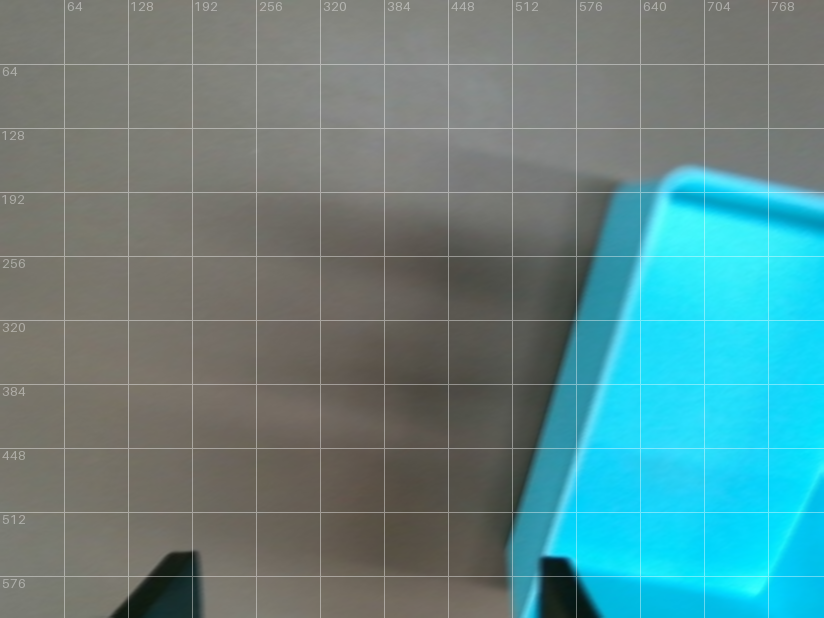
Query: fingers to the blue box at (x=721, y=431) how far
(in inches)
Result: 14.0 inches
